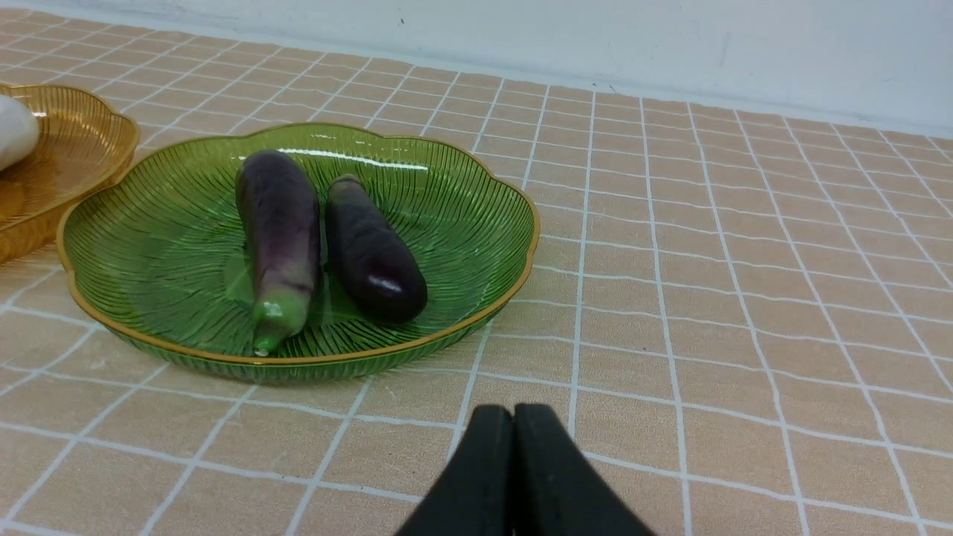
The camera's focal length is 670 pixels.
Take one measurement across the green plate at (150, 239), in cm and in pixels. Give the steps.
Real size ≈ 23.8 cm
Edges: (66, 271), (538, 233)
Size in pixels = √((538 - 66)² + (271 - 233)²) = 474 px
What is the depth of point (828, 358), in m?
0.37
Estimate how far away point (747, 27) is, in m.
0.67
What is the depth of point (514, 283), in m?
0.34
